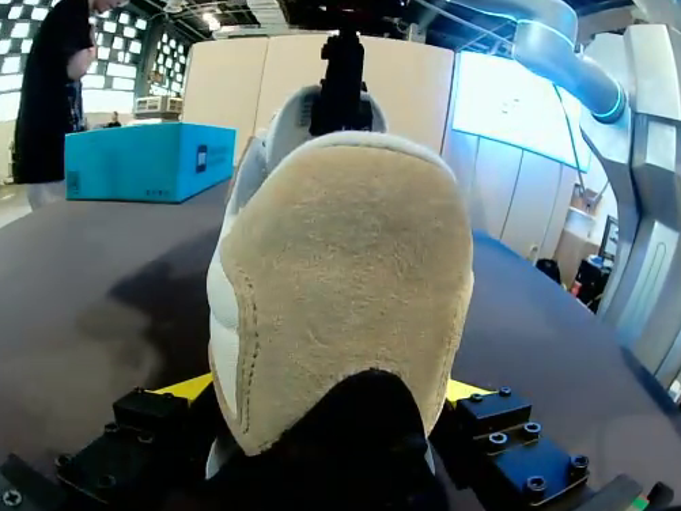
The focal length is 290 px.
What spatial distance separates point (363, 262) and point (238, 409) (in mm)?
52

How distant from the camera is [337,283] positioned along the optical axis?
66mm

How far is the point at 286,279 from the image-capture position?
66 mm

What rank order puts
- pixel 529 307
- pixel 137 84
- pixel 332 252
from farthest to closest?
pixel 137 84
pixel 529 307
pixel 332 252

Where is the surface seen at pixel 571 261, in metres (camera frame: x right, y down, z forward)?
(2.368, 0.030, 2.236)

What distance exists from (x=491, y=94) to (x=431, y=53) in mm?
594

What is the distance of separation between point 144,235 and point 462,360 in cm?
35.4

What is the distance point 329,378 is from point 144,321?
0.525ft

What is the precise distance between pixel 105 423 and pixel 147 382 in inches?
1.41

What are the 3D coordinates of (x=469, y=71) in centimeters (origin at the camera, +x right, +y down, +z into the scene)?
(96.5, -135.7, 164.2)

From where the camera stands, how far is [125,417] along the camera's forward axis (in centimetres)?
5.7

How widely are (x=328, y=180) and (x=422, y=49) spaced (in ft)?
8.034

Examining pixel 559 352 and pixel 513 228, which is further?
pixel 513 228

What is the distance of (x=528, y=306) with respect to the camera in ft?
0.936

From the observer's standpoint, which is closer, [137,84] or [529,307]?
[529,307]

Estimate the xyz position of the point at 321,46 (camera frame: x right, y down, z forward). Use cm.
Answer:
(-13.1, -177.1, 196.4)

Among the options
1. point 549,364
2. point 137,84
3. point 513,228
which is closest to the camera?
point 549,364

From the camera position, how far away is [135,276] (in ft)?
0.673

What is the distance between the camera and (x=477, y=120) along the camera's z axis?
171.9cm

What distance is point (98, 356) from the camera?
0.383 feet

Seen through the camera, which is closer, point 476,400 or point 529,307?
point 476,400

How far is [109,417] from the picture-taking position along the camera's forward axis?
0.086 m

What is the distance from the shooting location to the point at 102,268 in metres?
0.203
